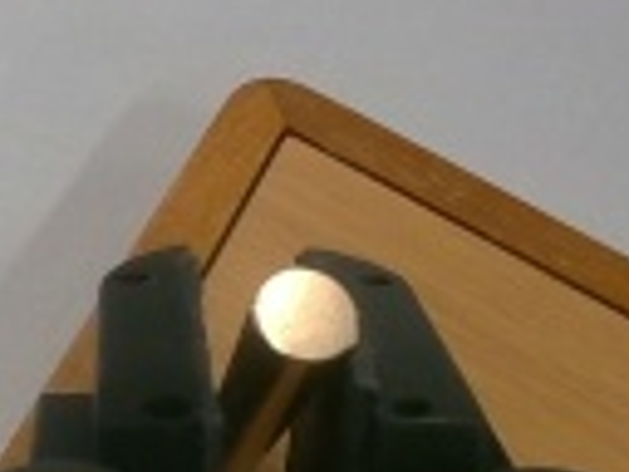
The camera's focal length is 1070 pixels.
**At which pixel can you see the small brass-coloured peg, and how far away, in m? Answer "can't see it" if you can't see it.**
<307, 307>, 0.090 metres

